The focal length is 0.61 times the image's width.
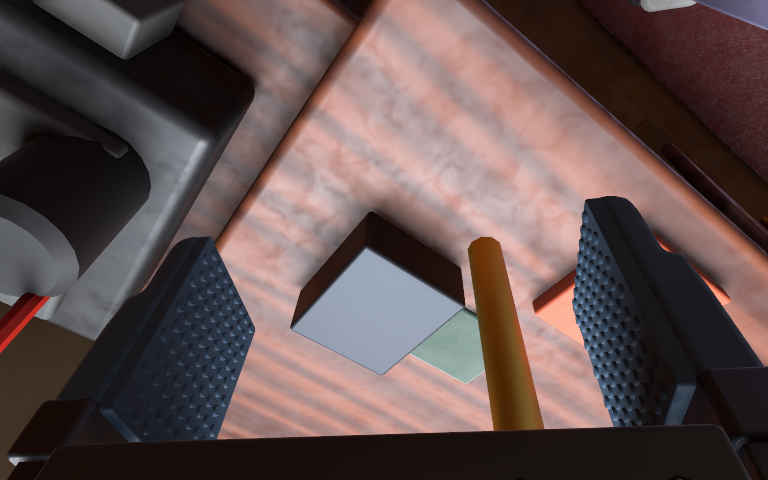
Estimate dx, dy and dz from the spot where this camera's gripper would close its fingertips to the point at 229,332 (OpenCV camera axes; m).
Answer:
(-0.047, 0.017, 0.001)

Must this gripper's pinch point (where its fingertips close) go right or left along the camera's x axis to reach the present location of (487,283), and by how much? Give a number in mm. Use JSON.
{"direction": "right", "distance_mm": 65}

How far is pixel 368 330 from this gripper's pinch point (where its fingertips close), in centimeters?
36.0

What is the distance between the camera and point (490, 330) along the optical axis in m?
0.28

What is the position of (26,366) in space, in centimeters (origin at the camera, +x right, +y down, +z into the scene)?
(-104.2, 36.9, 137.9)

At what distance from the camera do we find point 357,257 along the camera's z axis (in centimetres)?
42.6

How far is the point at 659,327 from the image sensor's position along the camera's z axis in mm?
80

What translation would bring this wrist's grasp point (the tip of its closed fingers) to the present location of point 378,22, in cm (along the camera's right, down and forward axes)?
(-0.8, -17.6, 23.3)

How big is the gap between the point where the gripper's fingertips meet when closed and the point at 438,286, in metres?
0.32

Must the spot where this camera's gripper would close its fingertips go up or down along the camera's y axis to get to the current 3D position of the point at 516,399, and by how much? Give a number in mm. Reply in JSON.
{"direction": "down", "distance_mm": 72}

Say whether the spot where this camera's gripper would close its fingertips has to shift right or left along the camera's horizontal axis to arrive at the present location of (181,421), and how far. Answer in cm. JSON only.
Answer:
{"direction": "left", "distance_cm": 4.9}

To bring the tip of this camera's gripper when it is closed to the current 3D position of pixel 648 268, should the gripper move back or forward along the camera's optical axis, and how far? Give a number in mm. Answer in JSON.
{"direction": "back", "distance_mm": 41}

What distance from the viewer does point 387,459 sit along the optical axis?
62mm

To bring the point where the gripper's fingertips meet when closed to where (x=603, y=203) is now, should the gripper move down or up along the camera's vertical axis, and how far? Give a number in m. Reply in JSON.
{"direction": "up", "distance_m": 0.017}

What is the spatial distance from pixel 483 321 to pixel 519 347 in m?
0.03

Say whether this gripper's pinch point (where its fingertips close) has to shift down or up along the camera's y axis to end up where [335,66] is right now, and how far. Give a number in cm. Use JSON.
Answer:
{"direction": "up", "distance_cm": 15.2}

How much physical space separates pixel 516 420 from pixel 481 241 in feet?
0.49

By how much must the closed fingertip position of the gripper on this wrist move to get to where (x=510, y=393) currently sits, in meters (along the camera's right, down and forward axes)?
(0.062, 0.070, 0.114)

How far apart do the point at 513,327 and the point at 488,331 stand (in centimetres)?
1.5

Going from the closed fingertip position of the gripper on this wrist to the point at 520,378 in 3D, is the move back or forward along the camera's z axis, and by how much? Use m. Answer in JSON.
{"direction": "forward", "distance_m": 0.121}
